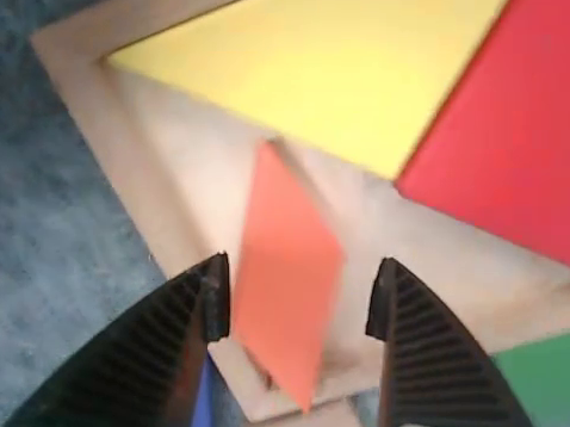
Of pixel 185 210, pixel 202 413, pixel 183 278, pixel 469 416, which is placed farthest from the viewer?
pixel 202 413

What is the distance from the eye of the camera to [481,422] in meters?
0.08

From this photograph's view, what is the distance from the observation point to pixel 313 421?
0.17 meters

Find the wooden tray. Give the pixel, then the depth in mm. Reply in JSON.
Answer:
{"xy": [111, 140], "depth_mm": 126}

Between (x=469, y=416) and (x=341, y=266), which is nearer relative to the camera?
(x=469, y=416)

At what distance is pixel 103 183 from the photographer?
14.0cm

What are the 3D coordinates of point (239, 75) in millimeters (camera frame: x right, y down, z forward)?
(-10, -30, 117)

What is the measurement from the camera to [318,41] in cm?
11.4

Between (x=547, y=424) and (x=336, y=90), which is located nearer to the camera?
(x=336, y=90)

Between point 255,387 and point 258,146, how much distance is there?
0.244 feet

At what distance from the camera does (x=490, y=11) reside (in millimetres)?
113

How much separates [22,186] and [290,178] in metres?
0.07

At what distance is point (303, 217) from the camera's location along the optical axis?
137 millimetres

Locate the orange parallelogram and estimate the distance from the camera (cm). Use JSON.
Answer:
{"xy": [289, 272], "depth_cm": 14.6}

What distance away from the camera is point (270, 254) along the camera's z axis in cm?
14.3

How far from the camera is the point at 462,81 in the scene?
120mm

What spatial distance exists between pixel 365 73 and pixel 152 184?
0.190ft

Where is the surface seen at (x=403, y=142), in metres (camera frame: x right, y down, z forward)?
(0.027, -0.016, 0.126)

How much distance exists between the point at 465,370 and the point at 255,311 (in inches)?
2.70
